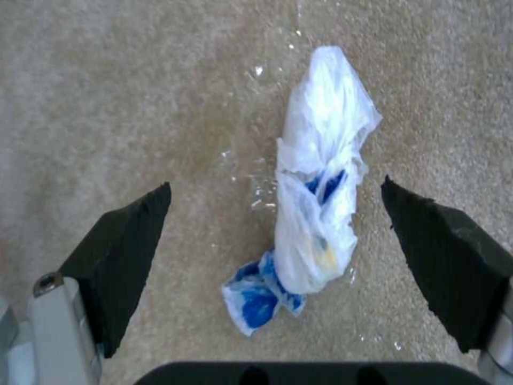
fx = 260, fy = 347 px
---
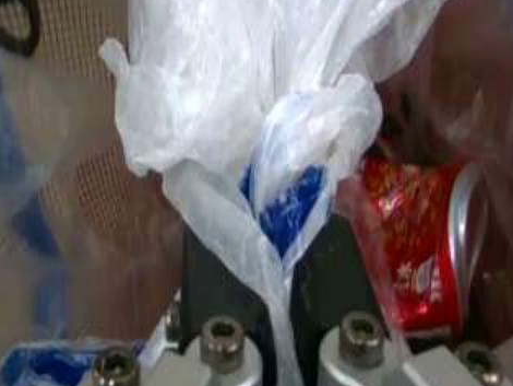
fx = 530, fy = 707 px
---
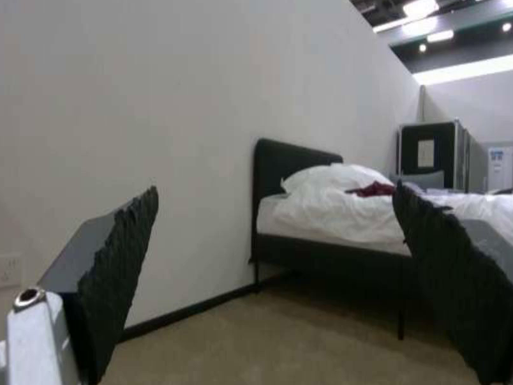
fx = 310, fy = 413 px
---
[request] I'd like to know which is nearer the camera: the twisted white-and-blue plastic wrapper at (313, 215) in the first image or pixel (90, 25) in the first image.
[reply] The twisted white-and-blue plastic wrapper at (313, 215) in the first image.
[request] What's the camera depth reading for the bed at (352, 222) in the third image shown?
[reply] Roughly 68.5 inches.
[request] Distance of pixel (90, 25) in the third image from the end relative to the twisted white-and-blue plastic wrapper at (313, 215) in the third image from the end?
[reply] Best guess: 13.0 inches.
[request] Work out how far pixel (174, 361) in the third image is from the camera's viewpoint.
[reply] Approximately 52.9 inches.
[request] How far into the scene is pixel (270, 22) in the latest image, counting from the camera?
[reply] About 91.9 inches.
